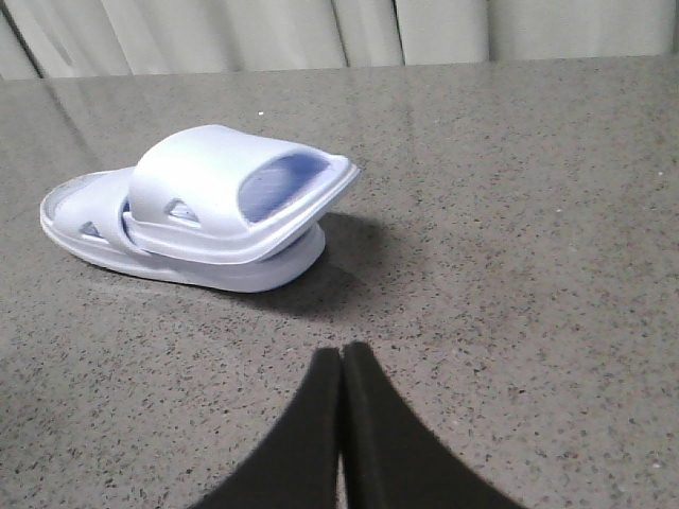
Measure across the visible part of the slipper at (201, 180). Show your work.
Actual size ≈ 11.0 cm
Edges: (178, 282), (214, 125)
Size in the image = √((214 − 178)² + (282 − 125)²) = 161 px
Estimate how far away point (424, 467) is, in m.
0.069
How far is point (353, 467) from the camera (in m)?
0.087
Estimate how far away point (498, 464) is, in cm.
21.9
